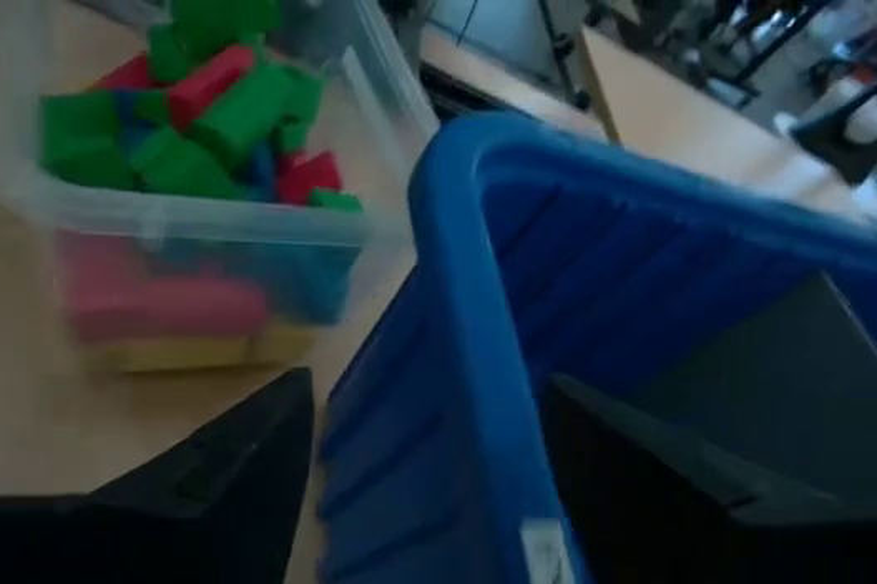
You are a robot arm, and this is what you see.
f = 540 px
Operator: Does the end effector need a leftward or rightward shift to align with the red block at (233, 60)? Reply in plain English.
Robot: For the red block at (233, 60), it's left.
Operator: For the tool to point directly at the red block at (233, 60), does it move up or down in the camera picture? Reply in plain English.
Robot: Head up to aim at the red block at (233, 60).
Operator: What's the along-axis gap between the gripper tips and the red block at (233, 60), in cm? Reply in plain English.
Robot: Roughly 22.6 centimeters ahead of the tips.
